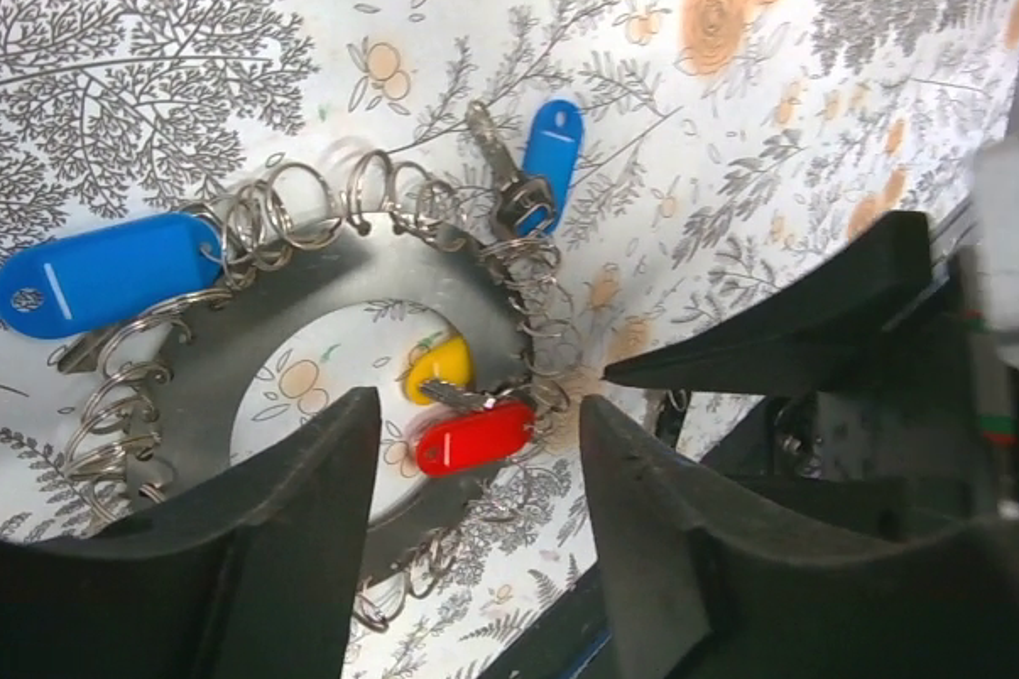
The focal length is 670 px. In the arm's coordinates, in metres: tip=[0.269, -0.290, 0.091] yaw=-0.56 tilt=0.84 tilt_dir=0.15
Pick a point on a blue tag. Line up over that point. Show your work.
Blue tag: at (88, 281)
Where the gripper would land: (329, 320)
Error right in the picture: about -0.061 m
Error up in the picture: about 0.026 m
Picture right, in the arm's axes = (cos(yaw), sin(yaw)) = (cos(-0.56), sin(-0.56)) = (0.847, -0.531)
Picture up, in the arm's axes = (-sin(yaw), cos(yaw)) = (0.531, 0.847)
Move = error right * picture right + error up * picture up = -0.061 * (0.847, -0.531) + 0.026 * (0.531, 0.847) = (-0.038, 0.054) m
Target = tip + move = (0.269, -0.290) + (-0.038, 0.054) = (0.231, -0.236) m
Distance to move = sqrt((-0.038)^2 + 0.054^2) = 0.066 m
Lined up before the move (within 0.02 m)? 0.066 >= 0.02, so no
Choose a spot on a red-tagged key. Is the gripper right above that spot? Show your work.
Red-tagged key: at (468, 441)
Where the gripper would land: (329, 320)
Error right in the picture: about 0.045 m
Error up in the picture: about -0.055 m
Picture right, in the arm's axes = (cos(yaw), sin(yaw)) = (cos(-0.56), sin(-0.56)) = (0.847, -0.531)
Picture up, in the arm's axes = (-sin(yaw), cos(yaw)) = (0.531, 0.847)
Move = error right * picture right + error up * picture up = 0.045 * (0.847, -0.531) + (-0.055) * (0.531, 0.847) = (0.009, -0.070) m
Target = tip + move = (0.269, -0.290) + (0.009, -0.070) = (0.278, -0.360) m
Distance to move = sqrt(0.009^2 + (-0.070)^2) = 0.071 m
Lined up (within 0.02 m)? 0.071 >= 0.02, so no
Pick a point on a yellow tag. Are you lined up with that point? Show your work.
Yellow tag: at (446, 362)
Where the gripper would land: (329, 320)
Error right in the picture: about 0.040 m
Error up in the picture: about -0.024 m
Picture right, in the arm's axes = (cos(yaw), sin(yaw)) = (cos(-0.56), sin(-0.56)) = (0.847, -0.531)
Picture up, in the arm's axes = (-sin(yaw), cos(yaw)) = (0.531, 0.847)
Move = error right * picture right + error up * picture up = 0.040 * (0.847, -0.531) + (-0.024) * (0.531, 0.847) = (0.021, -0.042) m
Target = tip + move = (0.269, -0.290) + (0.021, -0.042) = (0.290, -0.332) m
Distance to move = sqrt(0.021^2 + (-0.042)^2) = 0.047 m
Lined up (within 0.02 m)? 0.047 >= 0.02, so no
